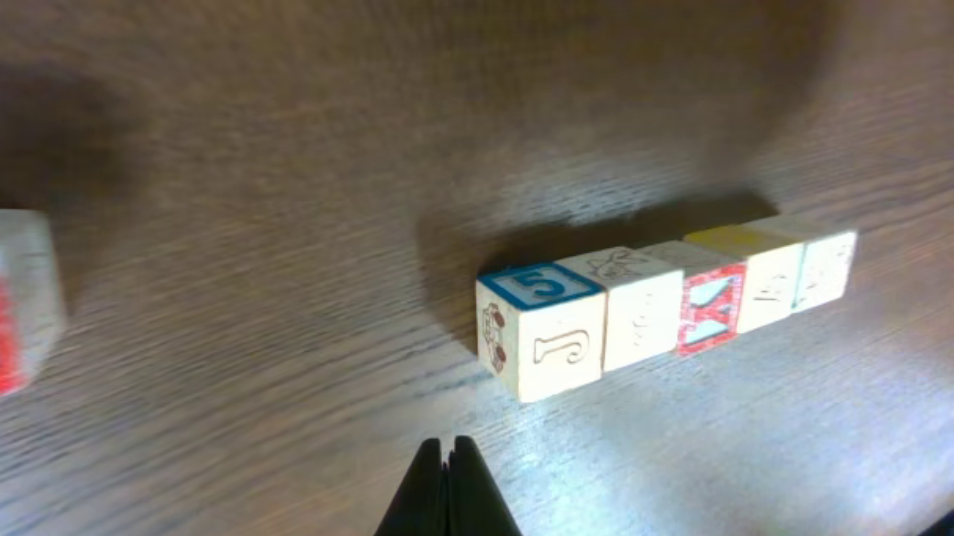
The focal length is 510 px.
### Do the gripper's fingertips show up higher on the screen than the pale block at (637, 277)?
No

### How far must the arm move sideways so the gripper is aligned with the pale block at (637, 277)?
Right 58 mm

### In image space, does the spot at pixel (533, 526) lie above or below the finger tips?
Below

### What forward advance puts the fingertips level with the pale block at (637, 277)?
73 mm

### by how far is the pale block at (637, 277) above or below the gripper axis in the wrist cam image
Up 4 mm

